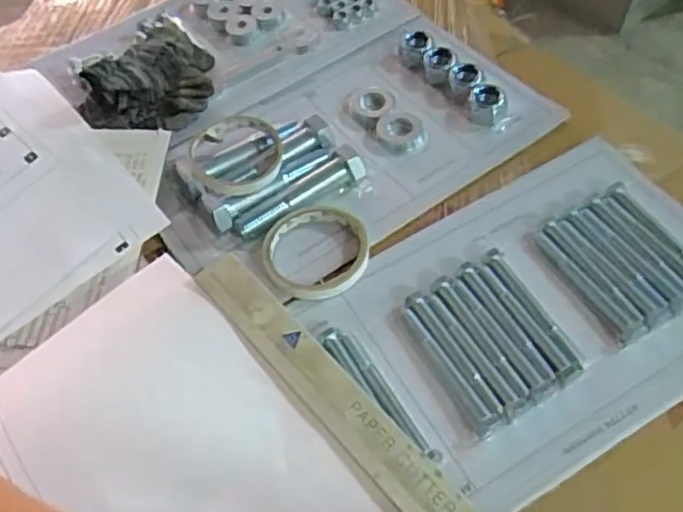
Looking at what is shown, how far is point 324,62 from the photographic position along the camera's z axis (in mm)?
707

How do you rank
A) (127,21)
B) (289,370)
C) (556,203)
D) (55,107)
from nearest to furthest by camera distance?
(289,370), (556,203), (55,107), (127,21)

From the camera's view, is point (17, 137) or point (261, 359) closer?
point (261, 359)

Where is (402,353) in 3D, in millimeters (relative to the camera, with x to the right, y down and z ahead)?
(46, 74, 498)

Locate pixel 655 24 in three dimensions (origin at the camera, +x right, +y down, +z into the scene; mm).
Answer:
(787, -581, 1643)

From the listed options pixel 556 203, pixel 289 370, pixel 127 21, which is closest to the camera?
pixel 289 370

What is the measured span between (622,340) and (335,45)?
0.430 meters

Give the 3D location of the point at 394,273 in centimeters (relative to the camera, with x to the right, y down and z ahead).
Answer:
(4.4, 1.5, 54.0)

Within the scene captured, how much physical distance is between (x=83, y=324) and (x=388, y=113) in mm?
339

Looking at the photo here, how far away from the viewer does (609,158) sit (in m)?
0.587

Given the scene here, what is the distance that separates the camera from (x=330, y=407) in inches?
16.77

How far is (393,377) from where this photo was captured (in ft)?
1.595

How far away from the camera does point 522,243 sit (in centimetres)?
54.6

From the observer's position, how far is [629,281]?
512 millimetres

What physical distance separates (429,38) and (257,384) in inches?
16.60

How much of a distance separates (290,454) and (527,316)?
0.687ft

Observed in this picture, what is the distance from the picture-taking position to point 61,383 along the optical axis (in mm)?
460

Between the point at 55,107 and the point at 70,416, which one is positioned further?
the point at 55,107

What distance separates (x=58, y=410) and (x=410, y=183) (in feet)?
1.124

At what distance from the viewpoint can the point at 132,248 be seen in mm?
555

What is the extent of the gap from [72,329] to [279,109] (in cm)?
31.0

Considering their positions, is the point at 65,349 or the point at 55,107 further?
the point at 55,107

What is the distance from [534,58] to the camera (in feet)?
2.379
